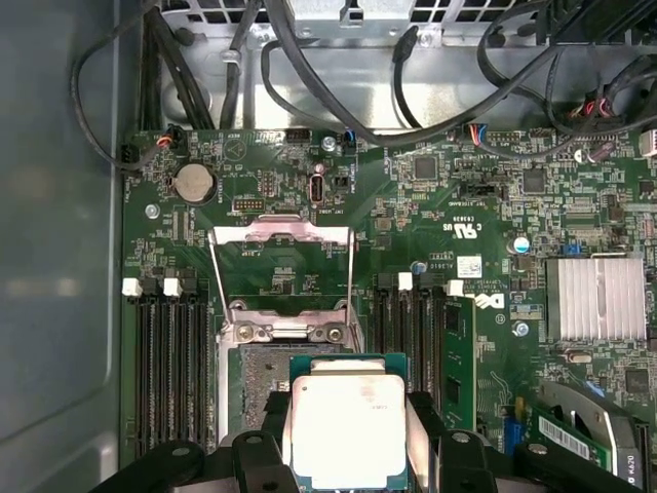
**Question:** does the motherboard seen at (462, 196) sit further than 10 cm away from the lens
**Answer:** yes

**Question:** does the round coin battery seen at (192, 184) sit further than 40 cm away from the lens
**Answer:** no

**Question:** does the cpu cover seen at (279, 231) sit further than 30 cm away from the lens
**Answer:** no

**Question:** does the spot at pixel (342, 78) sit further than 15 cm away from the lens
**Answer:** yes

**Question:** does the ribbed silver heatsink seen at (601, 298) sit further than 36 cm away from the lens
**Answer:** no

